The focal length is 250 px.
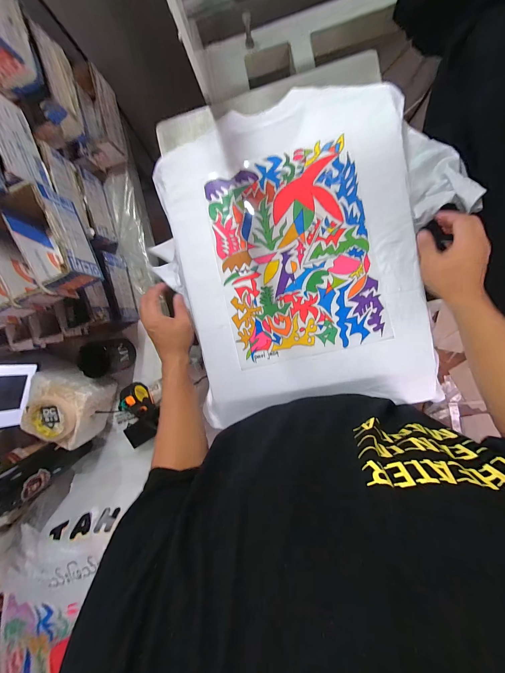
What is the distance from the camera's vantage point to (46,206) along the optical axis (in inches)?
15.15

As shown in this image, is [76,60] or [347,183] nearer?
[347,183]

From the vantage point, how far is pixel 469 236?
0.36m

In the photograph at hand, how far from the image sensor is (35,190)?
37.9cm

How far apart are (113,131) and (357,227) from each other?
55.6 cm

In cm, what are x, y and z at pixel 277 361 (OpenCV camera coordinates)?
(4.6, 4.6, 46.8)

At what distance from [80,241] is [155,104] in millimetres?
474

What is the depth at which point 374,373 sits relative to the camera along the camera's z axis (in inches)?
17.81

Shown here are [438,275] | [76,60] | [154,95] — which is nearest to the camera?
[438,275]

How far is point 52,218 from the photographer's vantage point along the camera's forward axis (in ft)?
1.27

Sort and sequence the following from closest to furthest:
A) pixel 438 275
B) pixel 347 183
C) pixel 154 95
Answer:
pixel 438 275 < pixel 347 183 < pixel 154 95

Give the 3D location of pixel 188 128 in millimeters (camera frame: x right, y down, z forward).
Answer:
(-117, -379, 463)

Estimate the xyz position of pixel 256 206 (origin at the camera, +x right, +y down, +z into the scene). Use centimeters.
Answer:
(0.7, -22.7, 44.5)

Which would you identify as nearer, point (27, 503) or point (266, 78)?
point (266, 78)

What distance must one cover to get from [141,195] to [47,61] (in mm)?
240

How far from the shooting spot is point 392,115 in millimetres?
404

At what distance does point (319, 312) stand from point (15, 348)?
1.983 feet

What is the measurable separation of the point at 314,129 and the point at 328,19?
311mm

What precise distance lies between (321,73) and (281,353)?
1.573ft

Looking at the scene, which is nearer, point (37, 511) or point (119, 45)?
point (119, 45)

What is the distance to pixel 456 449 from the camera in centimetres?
26.4

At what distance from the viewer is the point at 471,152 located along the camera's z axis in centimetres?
43.3

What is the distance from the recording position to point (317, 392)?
1.517ft
